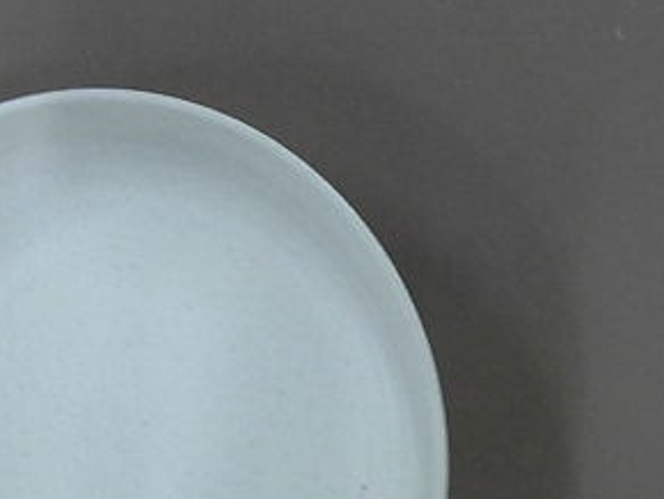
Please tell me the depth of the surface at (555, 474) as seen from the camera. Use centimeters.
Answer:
Approximately 29.6 cm.
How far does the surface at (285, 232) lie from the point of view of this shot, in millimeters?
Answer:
Roughly 309 mm from the viewpoint.
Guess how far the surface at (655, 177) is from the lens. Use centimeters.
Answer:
Approximately 29.0 cm.
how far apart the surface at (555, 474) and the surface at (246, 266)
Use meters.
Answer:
Estimated: 0.106 m.
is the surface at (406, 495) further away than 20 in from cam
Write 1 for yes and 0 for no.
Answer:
0
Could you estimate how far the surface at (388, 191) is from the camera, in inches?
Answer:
Looks like 12.1 in.
